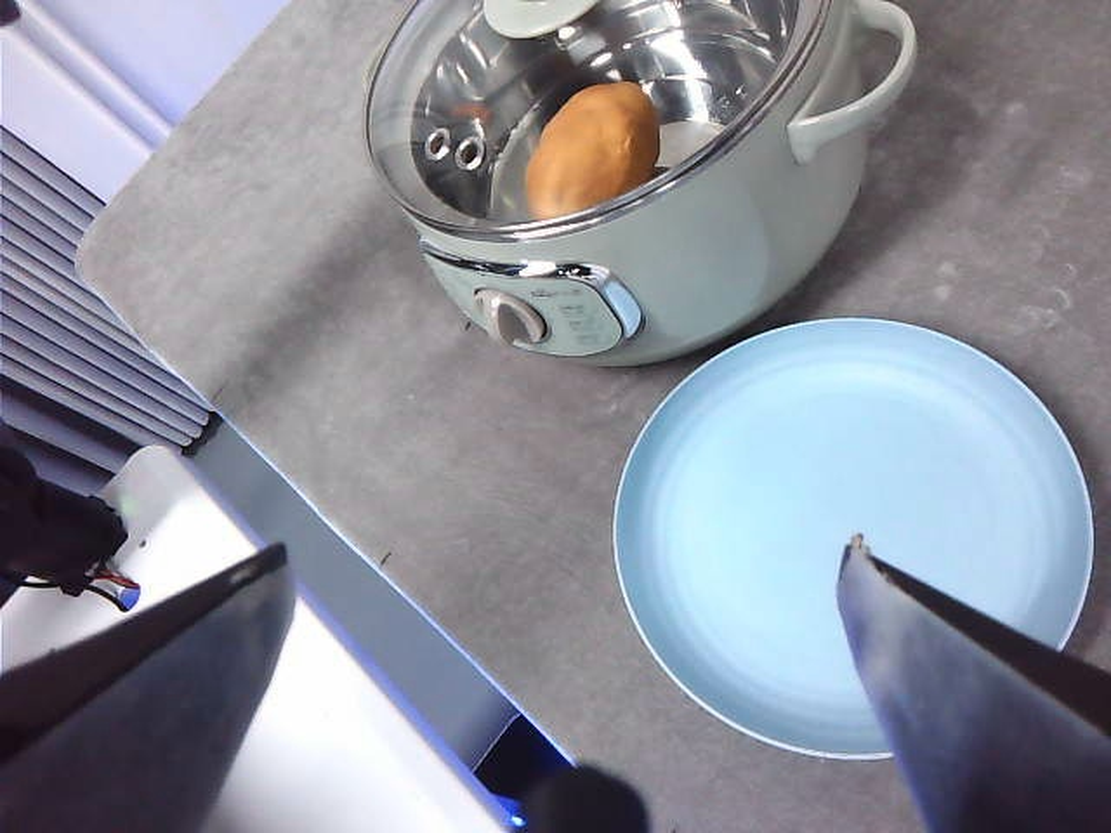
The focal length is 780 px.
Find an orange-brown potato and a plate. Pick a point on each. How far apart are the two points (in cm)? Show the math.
Orange-brown potato: pixel (599, 146), depth ≈ 39.3 cm
Plate: pixel (823, 432), depth ≈ 38.5 cm
Offset in the image plane ≈ 18.1 cm
Depth offset = 39.3 − 38.5 = 0.8 cm
Total distance = √(offset in the image plane² + depth offset²) = √(18.1² + 0.8²) = 18.1 cm
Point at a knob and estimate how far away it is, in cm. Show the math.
Pixel: (511, 320)
Edges: (478, 307), (546, 333)
Size in the image = √((546 − 478)² + (333 − 307)²) = 73 px
Actual size ≈ 3.7 cm
Depth = focal length × actual size ÷ size in the image = 780 × 3.7 ÷ 73 = 39.5 cm
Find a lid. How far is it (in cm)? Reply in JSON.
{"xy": [464, 96], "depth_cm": 45.1}
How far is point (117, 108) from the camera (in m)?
1.243
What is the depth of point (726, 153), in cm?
31.7
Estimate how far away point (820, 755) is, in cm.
31.4
